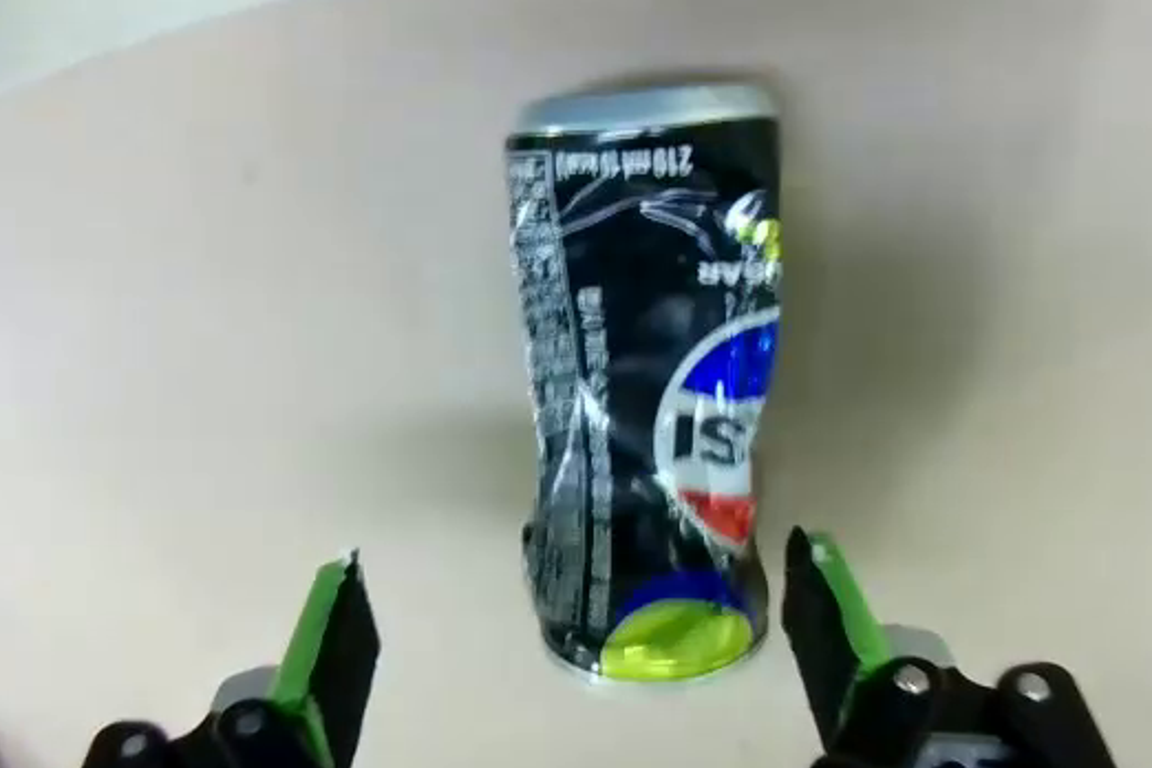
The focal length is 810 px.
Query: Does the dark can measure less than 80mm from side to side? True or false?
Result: True.
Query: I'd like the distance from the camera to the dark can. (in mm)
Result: 132mm.
